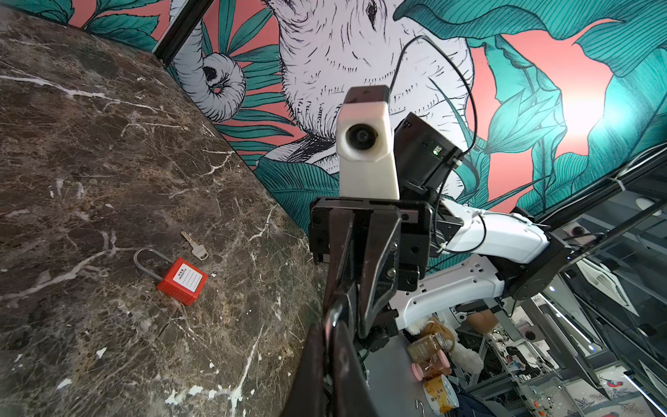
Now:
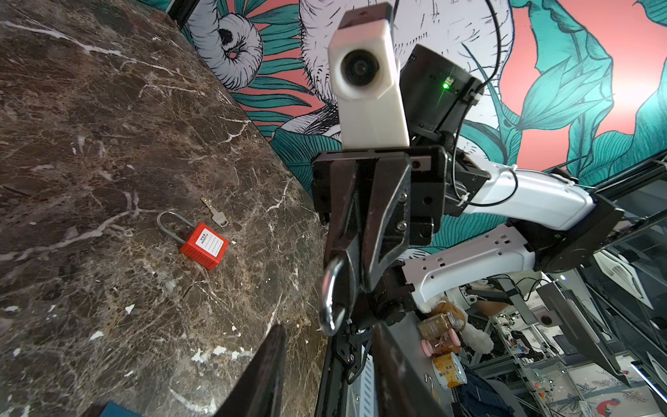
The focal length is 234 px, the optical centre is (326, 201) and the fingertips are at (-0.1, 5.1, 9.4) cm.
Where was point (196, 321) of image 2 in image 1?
[171, 360]
